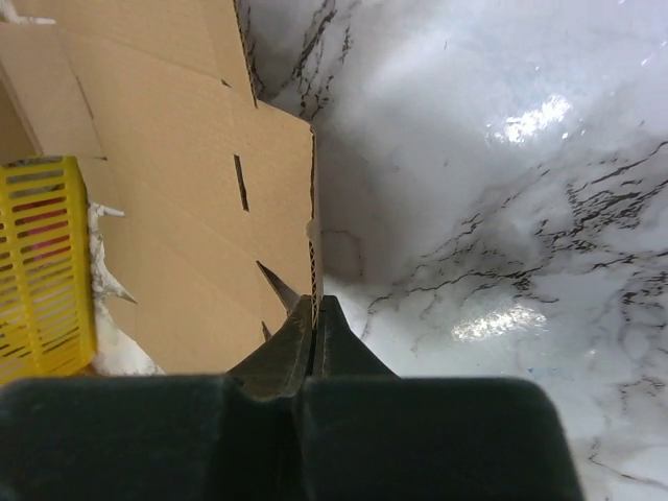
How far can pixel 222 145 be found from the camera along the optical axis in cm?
20.2

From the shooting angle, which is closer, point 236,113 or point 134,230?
point 236,113

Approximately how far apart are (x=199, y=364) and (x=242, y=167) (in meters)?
0.191

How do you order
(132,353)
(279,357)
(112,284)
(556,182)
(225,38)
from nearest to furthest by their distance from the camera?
1. (279,357)
2. (556,182)
3. (225,38)
4. (112,284)
5. (132,353)

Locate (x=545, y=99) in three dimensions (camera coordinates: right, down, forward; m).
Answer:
(0.060, -0.044, 0.117)

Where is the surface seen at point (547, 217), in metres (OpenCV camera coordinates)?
(0.065, -0.011, 0.126)

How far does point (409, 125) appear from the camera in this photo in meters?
0.148

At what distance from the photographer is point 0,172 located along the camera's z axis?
306 millimetres

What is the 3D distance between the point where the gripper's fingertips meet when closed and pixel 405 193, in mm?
54

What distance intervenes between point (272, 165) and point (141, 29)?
109 millimetres

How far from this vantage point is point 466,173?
139 millimetres

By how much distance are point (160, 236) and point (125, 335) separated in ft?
0.661

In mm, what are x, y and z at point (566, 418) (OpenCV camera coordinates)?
(81, 58, 142)

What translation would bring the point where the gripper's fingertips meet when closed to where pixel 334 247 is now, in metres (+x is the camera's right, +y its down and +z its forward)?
(0.005, -0.022, 0.042)

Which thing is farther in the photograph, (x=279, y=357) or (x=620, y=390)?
(x=620, y=390)

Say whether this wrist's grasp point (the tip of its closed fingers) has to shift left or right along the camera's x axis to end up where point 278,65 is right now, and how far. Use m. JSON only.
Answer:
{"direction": "left", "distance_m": 0.020}

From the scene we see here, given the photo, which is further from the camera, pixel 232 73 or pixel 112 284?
pixel 112 284

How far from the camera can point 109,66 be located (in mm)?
246

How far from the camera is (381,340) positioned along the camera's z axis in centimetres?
19.0

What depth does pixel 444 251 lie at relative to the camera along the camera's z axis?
0.154m

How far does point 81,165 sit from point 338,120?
286 mm

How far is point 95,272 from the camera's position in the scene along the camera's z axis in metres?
0.440

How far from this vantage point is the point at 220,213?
0.229 m

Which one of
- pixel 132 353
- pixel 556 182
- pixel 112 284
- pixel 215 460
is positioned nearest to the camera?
pixel 215 460

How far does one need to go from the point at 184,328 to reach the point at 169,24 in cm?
21.8

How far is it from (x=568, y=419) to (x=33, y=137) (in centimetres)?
36.2

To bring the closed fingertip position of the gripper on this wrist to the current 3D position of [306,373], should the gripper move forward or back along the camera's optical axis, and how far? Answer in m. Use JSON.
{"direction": "back", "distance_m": 0.066}
